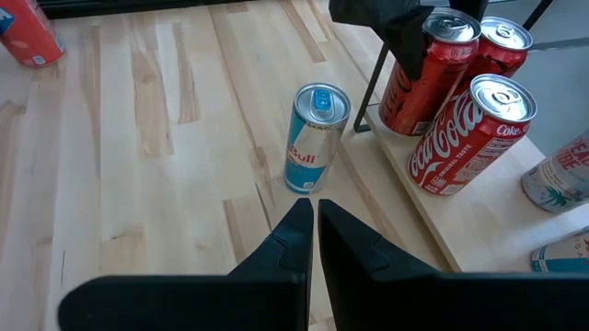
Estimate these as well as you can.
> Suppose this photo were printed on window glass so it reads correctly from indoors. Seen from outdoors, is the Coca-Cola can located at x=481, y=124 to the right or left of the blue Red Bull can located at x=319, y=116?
Left
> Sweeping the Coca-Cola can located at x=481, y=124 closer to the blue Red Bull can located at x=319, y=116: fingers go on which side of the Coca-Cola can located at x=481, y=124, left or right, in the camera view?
Right
